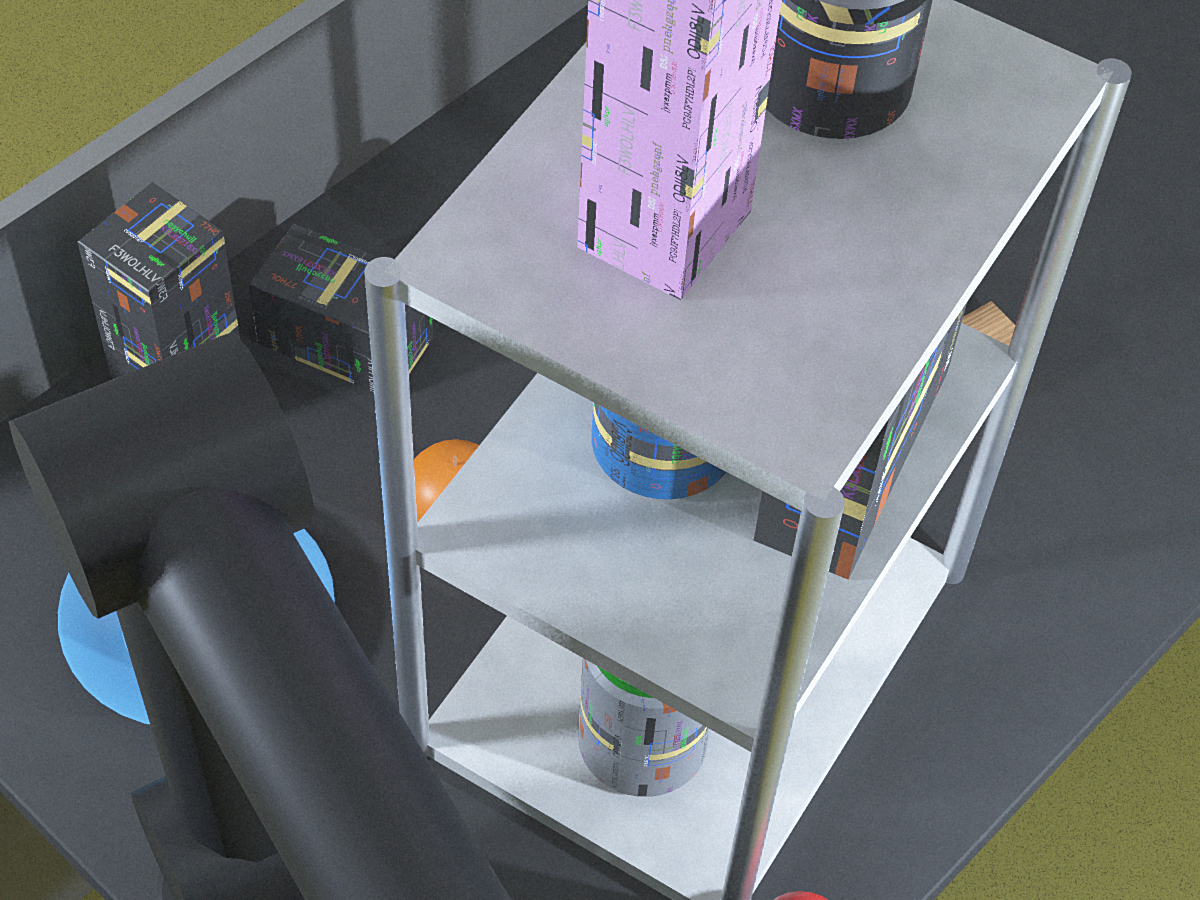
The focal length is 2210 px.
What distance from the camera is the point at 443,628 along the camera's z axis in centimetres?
158.8

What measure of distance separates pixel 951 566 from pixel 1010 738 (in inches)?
5.26

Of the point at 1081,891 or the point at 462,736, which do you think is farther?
the point at 1081,891

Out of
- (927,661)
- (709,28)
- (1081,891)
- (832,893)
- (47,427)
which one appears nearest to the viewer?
(709,28)

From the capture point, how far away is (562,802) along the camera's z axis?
4.906ft

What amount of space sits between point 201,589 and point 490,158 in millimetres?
284

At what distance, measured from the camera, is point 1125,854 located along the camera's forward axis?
2.36 metres

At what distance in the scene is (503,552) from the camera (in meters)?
1.31

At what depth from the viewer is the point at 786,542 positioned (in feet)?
4.28

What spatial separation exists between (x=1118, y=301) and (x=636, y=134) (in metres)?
0.86

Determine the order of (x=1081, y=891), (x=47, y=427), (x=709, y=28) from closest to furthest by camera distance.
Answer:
1. (x=709, y=28)
2. (x=47, y=427)
3. (x=1081, y=891)

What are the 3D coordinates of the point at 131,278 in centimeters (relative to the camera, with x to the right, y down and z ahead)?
(-32.1, -11.7, 151.0)

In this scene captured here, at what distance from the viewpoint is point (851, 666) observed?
5.128 ft

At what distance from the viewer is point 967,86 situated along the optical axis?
118.8cm

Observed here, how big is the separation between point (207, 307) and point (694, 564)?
463 millimetres

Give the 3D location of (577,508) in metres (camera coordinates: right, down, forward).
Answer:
(-0.014, 0.035, 1.328)

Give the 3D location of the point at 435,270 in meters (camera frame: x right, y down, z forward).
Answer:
(-0.082, -0.090, 1.102)

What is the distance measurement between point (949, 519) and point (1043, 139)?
21.10 inches

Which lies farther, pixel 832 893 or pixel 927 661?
pixel 927 661

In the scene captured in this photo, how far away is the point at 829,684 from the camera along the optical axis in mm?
1554

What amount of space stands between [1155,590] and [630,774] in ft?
1.43

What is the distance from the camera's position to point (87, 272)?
1.55 meters
